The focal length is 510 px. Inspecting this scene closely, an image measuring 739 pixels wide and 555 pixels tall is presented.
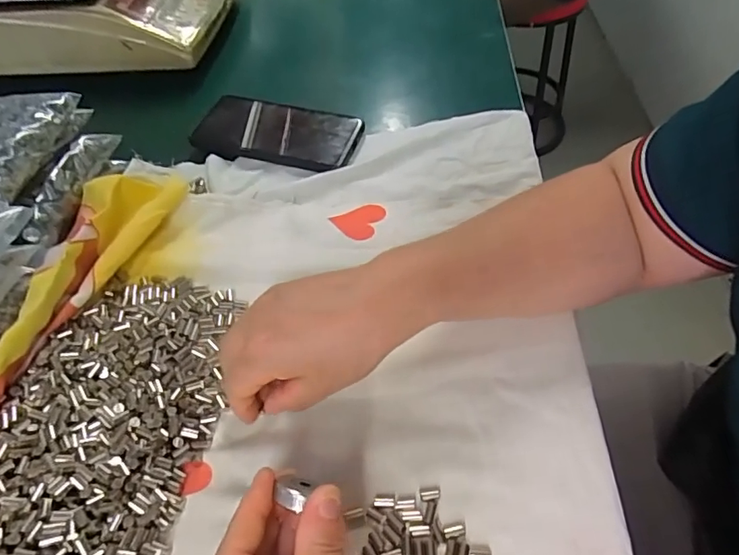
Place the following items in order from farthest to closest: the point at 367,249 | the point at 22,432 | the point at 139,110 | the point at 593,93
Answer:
the point at 593,93, the point at 139,110, the point at 367,249, the point at 22,432

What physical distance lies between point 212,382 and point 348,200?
19.4 centimetres

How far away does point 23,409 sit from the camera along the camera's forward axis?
318 mm

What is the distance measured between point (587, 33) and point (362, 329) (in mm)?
1813

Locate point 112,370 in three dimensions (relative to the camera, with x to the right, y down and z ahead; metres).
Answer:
(-0.173, 0.063, 0.343)

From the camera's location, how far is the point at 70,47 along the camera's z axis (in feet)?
1.879

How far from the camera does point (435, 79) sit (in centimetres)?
58.4

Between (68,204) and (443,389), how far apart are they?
0.332m

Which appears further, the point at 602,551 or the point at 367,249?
the point at 367,249

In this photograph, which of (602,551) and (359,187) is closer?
(602,551)

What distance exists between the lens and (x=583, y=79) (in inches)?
71.86

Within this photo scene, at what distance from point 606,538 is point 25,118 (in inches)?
19.08

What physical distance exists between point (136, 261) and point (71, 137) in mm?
131

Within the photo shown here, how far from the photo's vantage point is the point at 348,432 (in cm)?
30.9

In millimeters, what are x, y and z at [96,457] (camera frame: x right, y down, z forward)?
(-161, 106, 300)

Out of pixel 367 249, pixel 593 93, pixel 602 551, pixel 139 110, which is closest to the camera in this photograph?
pixel 602 551

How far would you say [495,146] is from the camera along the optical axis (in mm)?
481

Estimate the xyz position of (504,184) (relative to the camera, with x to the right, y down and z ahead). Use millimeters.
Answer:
(117, -81, 441)

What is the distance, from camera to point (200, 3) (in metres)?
0.640

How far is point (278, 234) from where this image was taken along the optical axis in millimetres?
421

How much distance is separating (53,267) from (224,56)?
45.3 centimetres

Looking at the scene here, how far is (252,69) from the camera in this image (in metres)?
0.703
